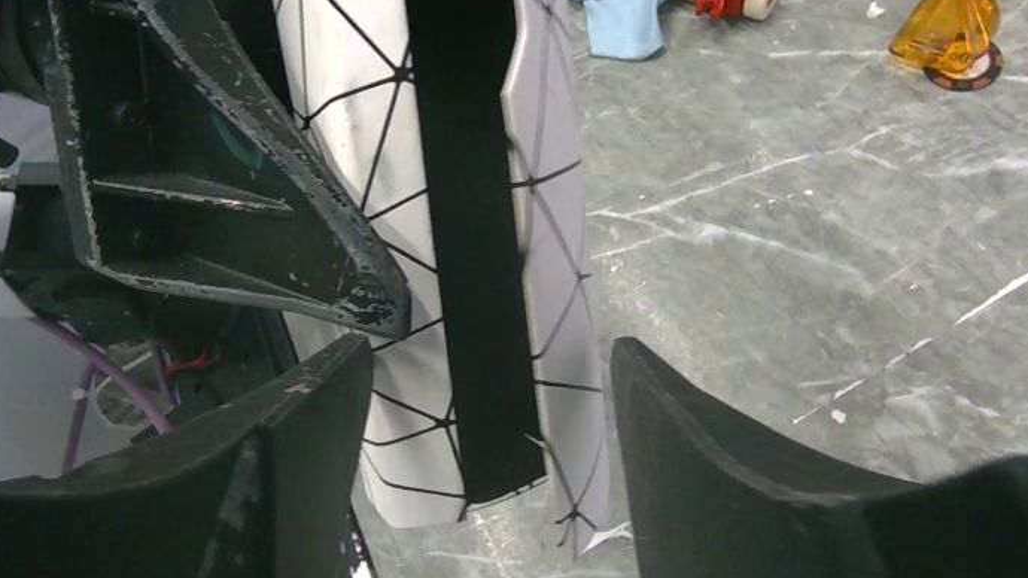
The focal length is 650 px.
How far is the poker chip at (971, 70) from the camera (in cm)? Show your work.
True span ≈ 3.8 cm
Endpoints: (937, 84), (1003, 58)
Apparent span = √((1003 − 937)² + (84 − 58)²) = 71 px
Distance from the camera = focal length × true span ÷ apparent span = 650 × 3.8 ÷ 71 = 34.8 cm
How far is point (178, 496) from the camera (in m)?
0.064
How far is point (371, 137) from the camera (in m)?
0.149
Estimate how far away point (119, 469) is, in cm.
7.3
